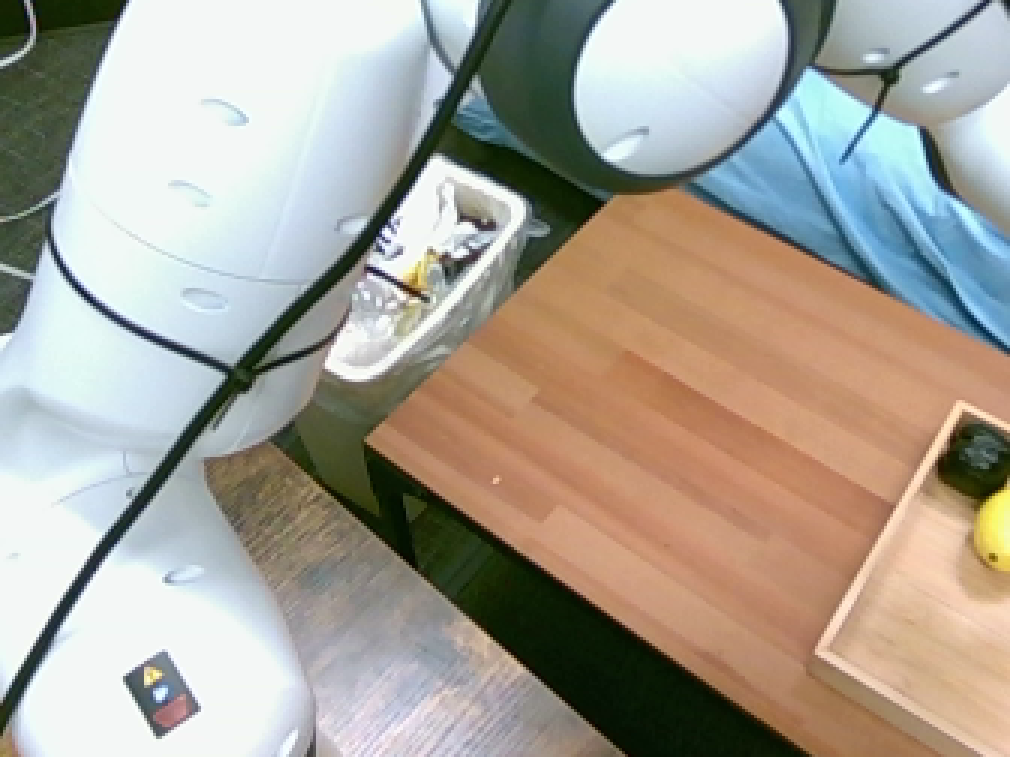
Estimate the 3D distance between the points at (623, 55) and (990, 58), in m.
0.196
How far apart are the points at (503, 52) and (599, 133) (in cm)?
3.8
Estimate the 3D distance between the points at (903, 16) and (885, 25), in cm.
0.7
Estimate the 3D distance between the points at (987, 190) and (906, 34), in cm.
25.4
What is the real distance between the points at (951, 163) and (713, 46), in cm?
39.0
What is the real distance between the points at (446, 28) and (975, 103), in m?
0.231
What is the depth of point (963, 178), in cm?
69.3
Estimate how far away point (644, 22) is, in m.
0.344
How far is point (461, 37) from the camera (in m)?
0.386
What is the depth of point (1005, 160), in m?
0.664
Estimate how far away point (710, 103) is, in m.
0.365
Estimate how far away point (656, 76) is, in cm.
35.1
